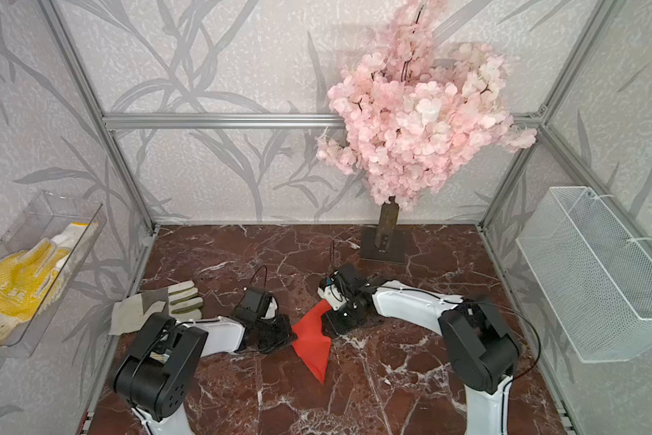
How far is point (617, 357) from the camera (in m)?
0.706
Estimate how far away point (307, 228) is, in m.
1.225
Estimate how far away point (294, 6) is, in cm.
78.0
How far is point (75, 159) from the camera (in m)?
0.889
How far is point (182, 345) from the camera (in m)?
0.504
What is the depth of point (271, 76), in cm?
89.6
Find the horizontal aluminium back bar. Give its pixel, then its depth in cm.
(115, 122), 95.4 cm
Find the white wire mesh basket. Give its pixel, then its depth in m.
(616, 307), 0.619 m
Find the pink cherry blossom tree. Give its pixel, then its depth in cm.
(415, 118), 61.0 cm
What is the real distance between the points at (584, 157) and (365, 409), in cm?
80.7
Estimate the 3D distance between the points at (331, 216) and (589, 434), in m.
0.910
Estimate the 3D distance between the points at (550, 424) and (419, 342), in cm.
33.3
